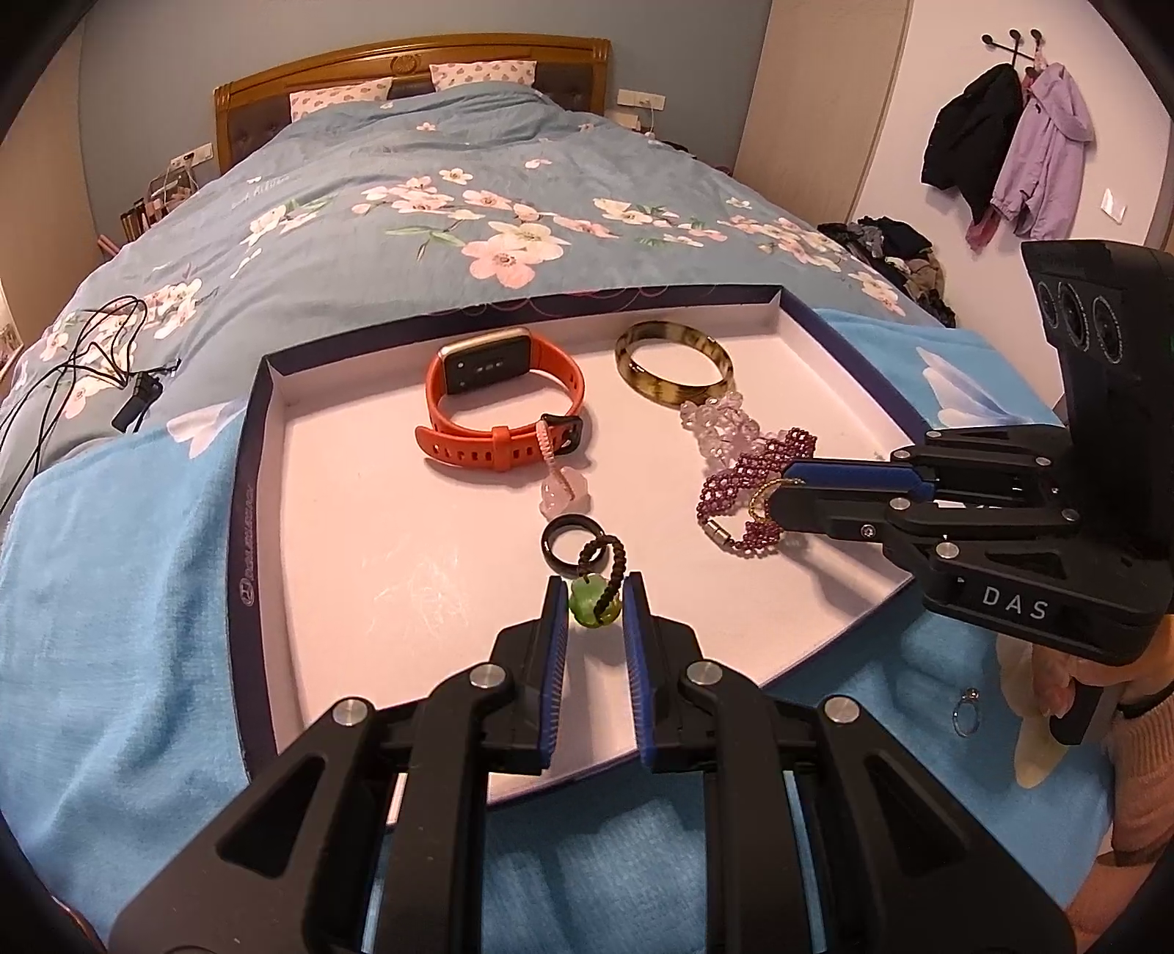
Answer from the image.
Considering only the image's vertical axis, the way the orange smartwatch lies from the green pendant is up.
Toward the green pendant at (585, 591), the pink charm at (564, 492) needs a camera-frame move of 0.01 m to the right, 0.03 m down and 0.04 m back.
toward the orange smartwatch, the camera-relative depth direction for the green pendant: farther
